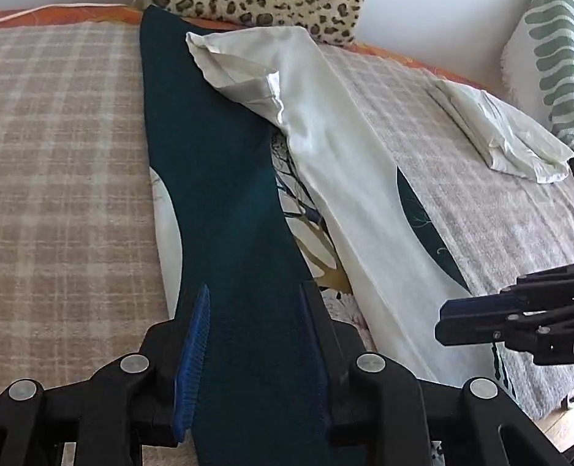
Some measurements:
Straight-line distance, the spot at pixel column 407, row 288 to the spot at pixel column 403, row 95?
1. 0.699 m 2. 1.391 m 3. 0.351 m 4. 0.177 m
3
Say the depth of the spot at pixel column 231, row 94.
1. 0.345 m 2. 0.716 m 3. 0.166 m 4. 1.488 m
1
How far away does the spot at pixel column 193, row 79 sit from the point where this was shot?
1. 0.241 m 2. 0.359 m
2
Work out how far the spot at pixel column 407, row 288 is from the camera's viewpoint.
1. 0.275 m 2. 0.487 m
1
Compare the spot at pixel column 273, row 361 with the spot at pixel column 403, row 95: which one is closer to the camera?
1. the spot at pixel column 403, row 95 2. the spot at pixel column 273, row 361
2
